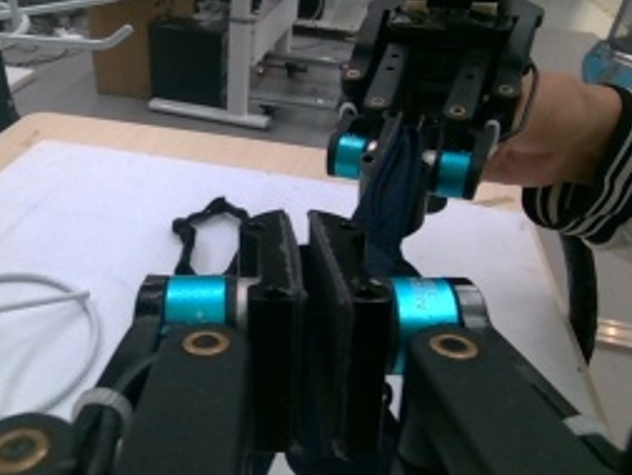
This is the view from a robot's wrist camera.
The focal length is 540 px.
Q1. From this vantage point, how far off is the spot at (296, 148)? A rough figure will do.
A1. From where the picture was taken, the spot at (296, 148) is about 62cm away.

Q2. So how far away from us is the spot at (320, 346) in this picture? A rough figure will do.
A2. The spot at (320, 346) is at a depth of 9cm.

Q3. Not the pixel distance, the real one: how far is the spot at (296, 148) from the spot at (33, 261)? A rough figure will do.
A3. distance from the spot at (296, 148) to the spot at (33, 261) is roughly 32cm

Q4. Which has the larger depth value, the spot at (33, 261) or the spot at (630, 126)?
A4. From the camera's viewpoint, the farther of the spot at (33, 261) and the spot at (630, 126) is the spot at (33, 261).

